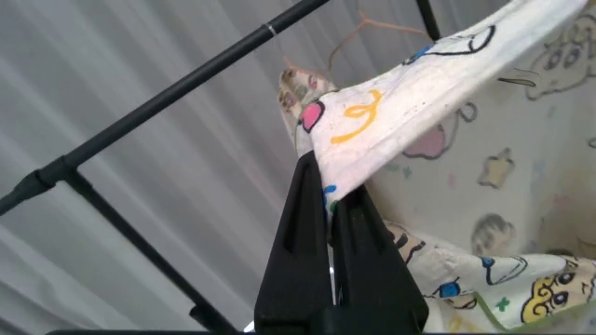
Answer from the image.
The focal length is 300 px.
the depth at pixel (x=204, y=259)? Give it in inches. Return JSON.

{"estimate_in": 51.3}

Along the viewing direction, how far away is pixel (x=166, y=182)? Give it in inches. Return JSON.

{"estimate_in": 46.3}

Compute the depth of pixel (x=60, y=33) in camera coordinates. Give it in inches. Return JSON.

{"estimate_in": 37.1}

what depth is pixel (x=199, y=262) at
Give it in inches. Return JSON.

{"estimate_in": 51.3}

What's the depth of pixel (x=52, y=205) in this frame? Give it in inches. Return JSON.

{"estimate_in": 42.4}

